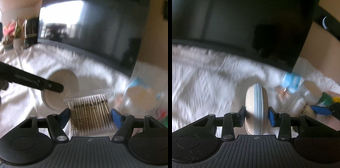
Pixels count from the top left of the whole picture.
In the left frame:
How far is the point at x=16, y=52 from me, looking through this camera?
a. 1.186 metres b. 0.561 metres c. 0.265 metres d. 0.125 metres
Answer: b. 0.561 metres
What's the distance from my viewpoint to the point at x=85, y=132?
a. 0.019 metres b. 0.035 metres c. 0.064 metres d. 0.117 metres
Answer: d. 0.117 metres
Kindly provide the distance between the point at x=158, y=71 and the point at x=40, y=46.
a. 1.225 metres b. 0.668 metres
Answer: b. 0.668 metres
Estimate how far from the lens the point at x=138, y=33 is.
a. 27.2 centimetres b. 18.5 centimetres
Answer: b. 18.5 centimetres
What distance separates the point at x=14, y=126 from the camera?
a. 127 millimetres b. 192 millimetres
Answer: b. 192 millimetres
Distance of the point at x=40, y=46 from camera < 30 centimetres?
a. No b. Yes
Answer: a. No
